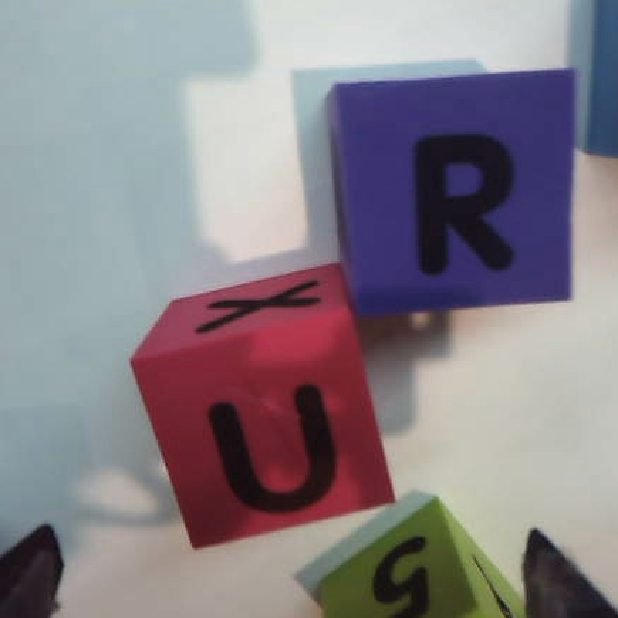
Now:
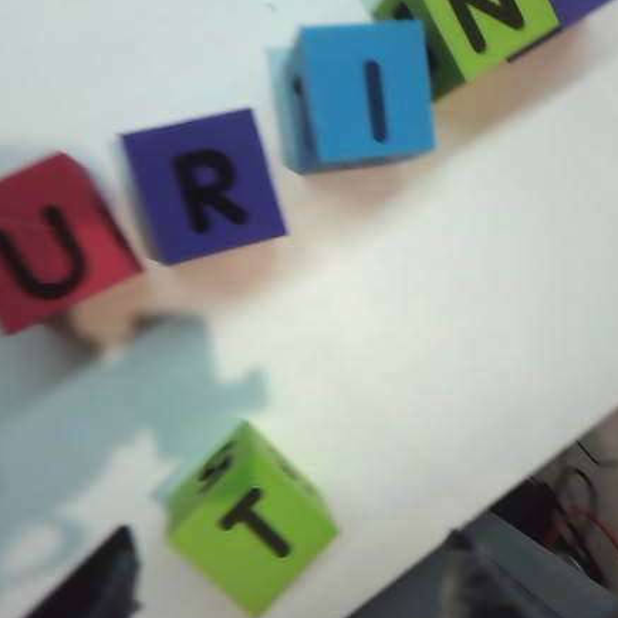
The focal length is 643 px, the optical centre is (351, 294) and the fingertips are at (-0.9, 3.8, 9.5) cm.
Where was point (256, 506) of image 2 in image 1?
out of view
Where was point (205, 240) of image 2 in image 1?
[433, 288]
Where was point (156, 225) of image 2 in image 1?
[356, 249]
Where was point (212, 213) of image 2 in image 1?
[455, 244]
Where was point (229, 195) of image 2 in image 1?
[490, 217]
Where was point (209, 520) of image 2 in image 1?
out of view
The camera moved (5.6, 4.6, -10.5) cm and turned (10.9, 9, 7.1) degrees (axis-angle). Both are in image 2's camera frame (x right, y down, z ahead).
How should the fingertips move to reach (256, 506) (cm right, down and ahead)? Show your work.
Same point in image 1: out of view, so can't triangulate
Estimated depth ≈ 26.0 cm
Right of the camera = (x - centre x) * depth / focal length = (256 - 351) * 26.0 / 643 = -3.8 cm
Down from the camera = (y - centre y) * depth / focal length = (506 - 294) * 26.0 / 643 = 8.6 cm
Offset = (right, down, depth) - fingertips = (-3.8, 8.6, 26.0) - (-0.9, 3.8, 9.5) = (-2.9, 4.8, 16.5) cm
Between the fingers? no
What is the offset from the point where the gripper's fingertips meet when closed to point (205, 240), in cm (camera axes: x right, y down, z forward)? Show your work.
Same point in image 1: (433, 288)
Lens distortion: small
Without the rotation = (433, 288) rotated by (-10.9, -9, -7.1) degrees = (338, 407)
Shift in y = 407 - 240 = 167 px
Pixels from centre = 407 - 294 = 113 px
Depth = (focal length * move down - pixels from centre * move ahead) / shift = (643 * 4.6 - 113 * (-10.5)) / 167 = (2957.8 - (-1186.5)) / 167 = 4144.3 / 167 = 24.8 cm
Right of the camera = (x - centre x) * depth / focal length = (205 - 351) * 24.8 / 643 = -5.6 cm
Down from the camera = (y - centre y) * depth / focal length = (240 - 294) * 24.8 / 643 = -2.1 cm
Offset = (right, down, depth) - fingertips = (-5.6, -2.1, 24.8) - (-0.9, 3.8, 9.5) = (-4.7, -5.9, 15.3) cm
Between the fingers? no
